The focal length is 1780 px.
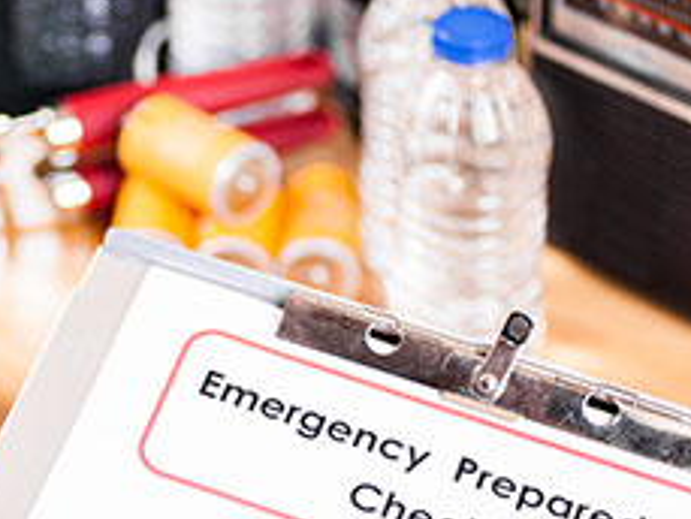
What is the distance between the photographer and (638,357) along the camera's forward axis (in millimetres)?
1016

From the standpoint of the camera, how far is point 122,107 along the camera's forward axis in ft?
3.51

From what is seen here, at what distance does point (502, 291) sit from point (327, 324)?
29 centimetres

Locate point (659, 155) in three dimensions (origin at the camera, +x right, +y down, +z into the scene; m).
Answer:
(0.17, -0.06, 0.99)

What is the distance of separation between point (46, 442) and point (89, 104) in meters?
0.41

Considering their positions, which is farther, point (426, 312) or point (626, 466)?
point (426, 312)

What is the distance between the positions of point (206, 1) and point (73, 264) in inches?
7.9

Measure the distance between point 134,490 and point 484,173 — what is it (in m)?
0.37

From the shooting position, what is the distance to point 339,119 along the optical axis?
3.87 feet

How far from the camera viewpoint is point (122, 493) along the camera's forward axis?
0.69m

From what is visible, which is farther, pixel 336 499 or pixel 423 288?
pixel 423 288

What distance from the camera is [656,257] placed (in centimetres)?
103

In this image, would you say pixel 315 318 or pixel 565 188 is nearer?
pixel 315 318

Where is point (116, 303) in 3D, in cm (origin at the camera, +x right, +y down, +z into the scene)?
(-10, 2, 74)

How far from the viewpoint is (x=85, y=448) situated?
0.70m

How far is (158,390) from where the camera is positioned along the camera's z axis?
71 centimetres

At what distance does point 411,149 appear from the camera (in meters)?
0.99

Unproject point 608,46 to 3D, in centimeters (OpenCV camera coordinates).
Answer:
(14, -11, 98)

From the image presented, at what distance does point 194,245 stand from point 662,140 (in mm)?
266

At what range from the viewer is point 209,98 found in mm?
1093

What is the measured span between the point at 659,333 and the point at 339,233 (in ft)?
0.62
